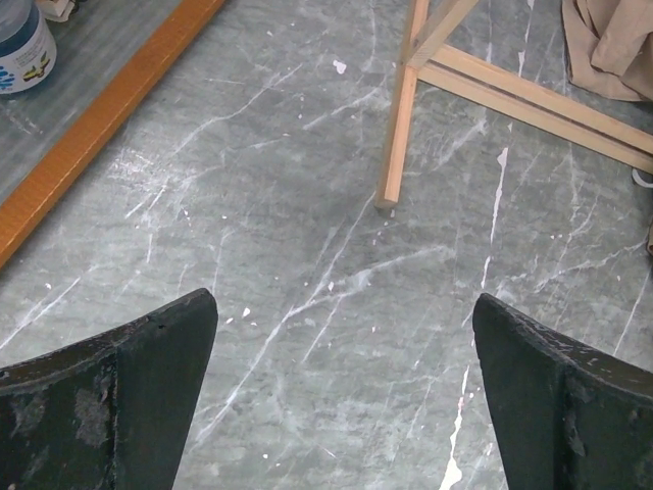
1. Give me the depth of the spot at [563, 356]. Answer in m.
0.086
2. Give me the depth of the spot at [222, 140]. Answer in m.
0.342
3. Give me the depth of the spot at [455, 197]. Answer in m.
0.392
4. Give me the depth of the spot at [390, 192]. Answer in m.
0.348
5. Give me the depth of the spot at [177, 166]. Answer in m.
0.329
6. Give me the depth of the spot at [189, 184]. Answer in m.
0.329
